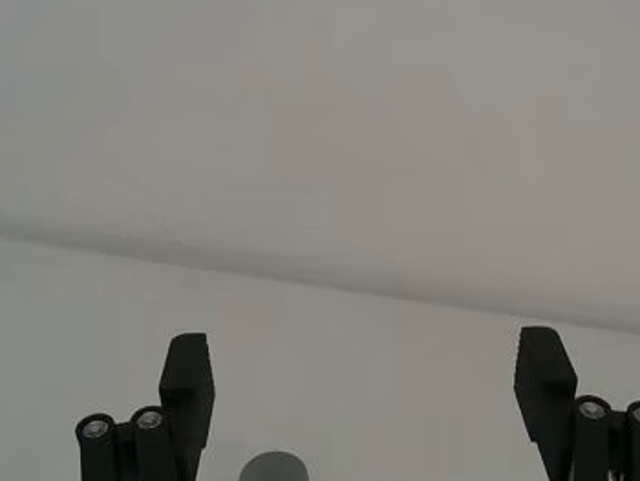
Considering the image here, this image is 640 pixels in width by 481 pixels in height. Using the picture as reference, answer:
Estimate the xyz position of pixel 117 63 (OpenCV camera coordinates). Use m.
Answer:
(-0.116, -0.102, 0.418)

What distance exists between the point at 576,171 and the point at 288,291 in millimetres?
174

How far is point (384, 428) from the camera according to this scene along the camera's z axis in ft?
1.046

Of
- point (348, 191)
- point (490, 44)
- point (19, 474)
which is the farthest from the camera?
point (348, 191)

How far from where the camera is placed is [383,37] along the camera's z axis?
1.189 ft

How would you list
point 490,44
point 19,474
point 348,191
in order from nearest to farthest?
point 19,474
point 490,44
point 348,191

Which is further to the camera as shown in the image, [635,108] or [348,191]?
[348,191]

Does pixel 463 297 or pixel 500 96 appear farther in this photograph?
pixel 463 297

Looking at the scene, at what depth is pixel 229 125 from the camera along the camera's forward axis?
41.4 cm

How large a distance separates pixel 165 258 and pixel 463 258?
0.641 ft

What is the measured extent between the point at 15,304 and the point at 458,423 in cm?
25.6

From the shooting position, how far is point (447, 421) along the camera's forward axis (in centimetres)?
32.3

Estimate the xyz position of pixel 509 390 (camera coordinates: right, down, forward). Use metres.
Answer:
(0.092, 0.073, 0.343)

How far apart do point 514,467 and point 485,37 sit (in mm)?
199

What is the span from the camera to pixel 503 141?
1.205 feet

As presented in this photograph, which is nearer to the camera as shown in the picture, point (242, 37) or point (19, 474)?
point (19, 474)

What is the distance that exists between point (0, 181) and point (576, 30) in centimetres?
37.4

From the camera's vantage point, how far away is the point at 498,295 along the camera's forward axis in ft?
1.345

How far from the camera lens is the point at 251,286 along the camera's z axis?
430 mm

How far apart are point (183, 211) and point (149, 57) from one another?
0.314 ft

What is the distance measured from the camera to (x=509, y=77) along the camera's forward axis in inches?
13.84

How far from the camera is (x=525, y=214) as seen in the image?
1.251 feet

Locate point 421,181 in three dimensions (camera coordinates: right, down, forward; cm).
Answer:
(5.5, -3.2, 39.3)
